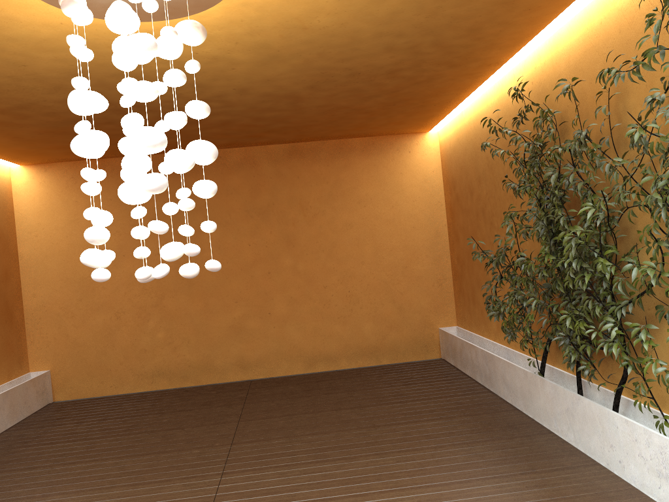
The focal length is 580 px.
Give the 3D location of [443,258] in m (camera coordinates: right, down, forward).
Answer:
(1.45, 0.10, 7.69)

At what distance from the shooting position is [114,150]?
695cm

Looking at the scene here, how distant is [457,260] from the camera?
7.38 metres

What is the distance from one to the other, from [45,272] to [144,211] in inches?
208

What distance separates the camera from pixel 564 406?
4183mm

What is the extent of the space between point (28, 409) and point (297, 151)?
4.43 metres

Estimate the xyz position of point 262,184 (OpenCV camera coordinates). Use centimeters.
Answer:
(-93, -86, 752)

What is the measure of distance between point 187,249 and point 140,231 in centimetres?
22

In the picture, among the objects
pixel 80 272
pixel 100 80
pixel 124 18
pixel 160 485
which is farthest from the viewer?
pixel 80 272

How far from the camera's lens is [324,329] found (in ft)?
24.8

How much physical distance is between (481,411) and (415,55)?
3071 millimetres

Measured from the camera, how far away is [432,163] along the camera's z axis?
7.69 meters

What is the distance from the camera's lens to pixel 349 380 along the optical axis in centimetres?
685

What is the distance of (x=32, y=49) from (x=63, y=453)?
3.37 m

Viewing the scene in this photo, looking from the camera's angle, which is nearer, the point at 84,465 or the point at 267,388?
the point at 84,465

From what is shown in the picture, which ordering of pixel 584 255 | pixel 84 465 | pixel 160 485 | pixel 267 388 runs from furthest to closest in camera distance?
pixel 267 388
pixel 84 465
pixel 160 485
pixel 584 255

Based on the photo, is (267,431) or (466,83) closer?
(267,431)

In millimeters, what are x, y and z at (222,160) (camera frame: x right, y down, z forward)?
(-1447, -1169, 7483)

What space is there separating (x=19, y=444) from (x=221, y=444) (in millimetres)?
2100

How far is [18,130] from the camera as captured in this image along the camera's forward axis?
560 cm

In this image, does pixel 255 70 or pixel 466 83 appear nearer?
pixel 255 70

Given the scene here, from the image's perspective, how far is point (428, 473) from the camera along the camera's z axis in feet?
12.6

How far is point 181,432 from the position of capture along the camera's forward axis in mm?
5362
